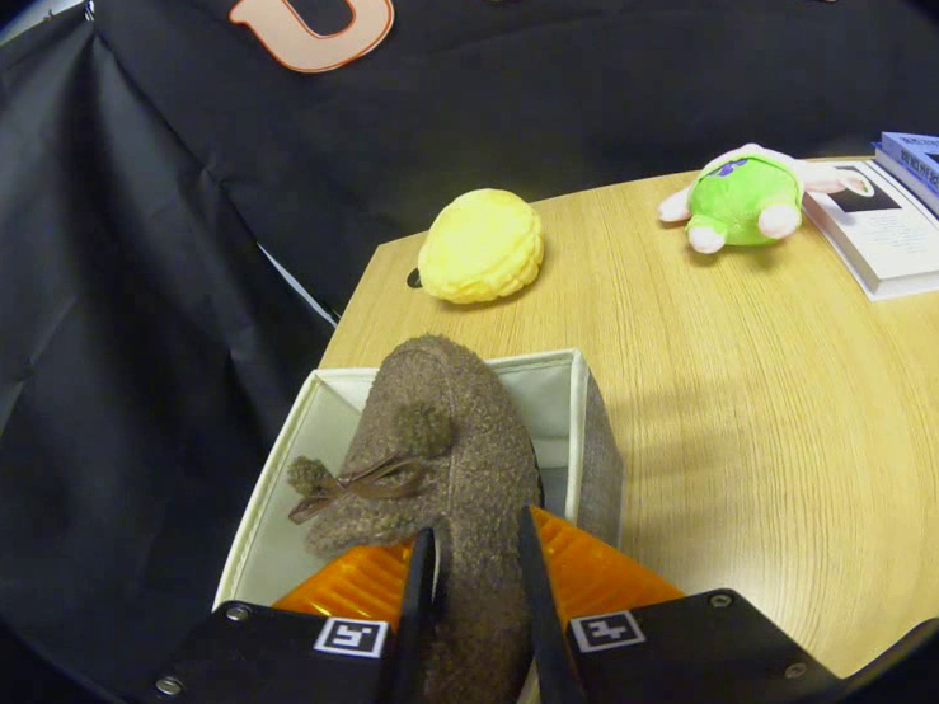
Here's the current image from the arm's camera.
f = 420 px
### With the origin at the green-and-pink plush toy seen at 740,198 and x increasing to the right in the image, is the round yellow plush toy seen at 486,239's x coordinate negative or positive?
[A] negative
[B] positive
[A]

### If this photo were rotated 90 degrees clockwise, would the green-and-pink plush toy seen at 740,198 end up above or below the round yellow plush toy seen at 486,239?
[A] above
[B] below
[B]

